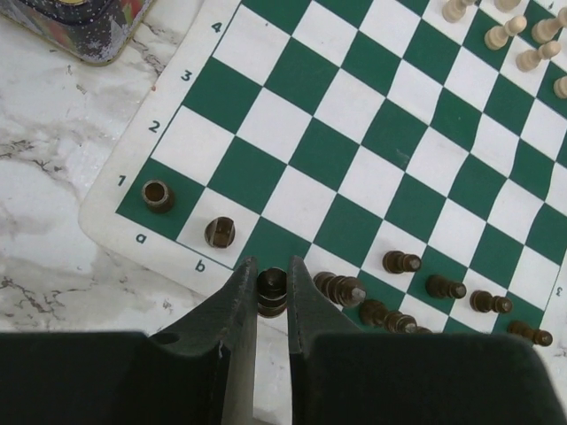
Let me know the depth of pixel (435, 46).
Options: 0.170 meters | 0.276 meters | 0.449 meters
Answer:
0.276 meters
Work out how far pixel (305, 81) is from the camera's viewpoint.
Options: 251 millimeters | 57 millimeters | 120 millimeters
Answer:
251 millimeters
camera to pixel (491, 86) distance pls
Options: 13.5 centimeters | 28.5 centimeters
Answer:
28.5 centimeters
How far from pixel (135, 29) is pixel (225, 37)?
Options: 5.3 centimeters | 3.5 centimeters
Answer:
5.3 centimeters
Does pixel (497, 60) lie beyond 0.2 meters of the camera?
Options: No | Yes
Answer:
Yes
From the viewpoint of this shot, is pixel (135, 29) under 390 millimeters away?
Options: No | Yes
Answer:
Yes
